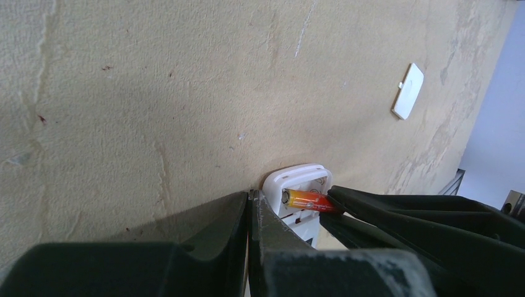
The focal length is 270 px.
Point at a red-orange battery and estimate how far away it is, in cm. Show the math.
Position in the image: (299, 199)
Endpoints: (282, 196), (332, 204)
Apparent span = √((332 - 282)² + (204 - 196)²) = 51 px
Actual span ≈ 3.2 cm
Distance from the camera = focal length · actual span / apparent span = 270 · 3.2 / 51 = 16.9 cm
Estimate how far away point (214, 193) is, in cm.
13.5
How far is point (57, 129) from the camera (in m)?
0.082
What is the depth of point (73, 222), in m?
0.094
